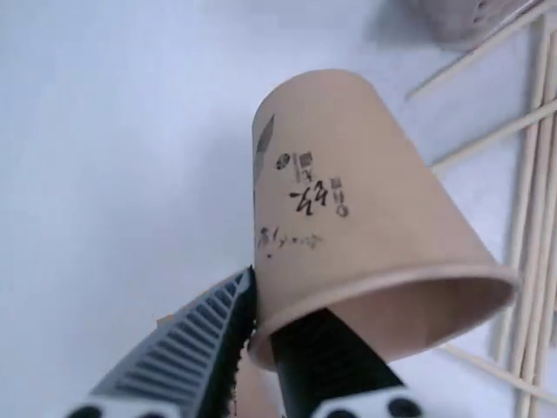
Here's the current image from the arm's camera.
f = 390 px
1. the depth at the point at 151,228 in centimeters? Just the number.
29
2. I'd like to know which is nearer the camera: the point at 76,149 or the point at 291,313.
point at 291,313
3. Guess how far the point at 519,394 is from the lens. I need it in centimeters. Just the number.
23
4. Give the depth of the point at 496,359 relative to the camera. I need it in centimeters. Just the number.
23
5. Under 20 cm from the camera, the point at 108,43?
no
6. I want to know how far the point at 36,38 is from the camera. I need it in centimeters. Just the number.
31
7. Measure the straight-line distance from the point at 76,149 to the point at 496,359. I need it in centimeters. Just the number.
32
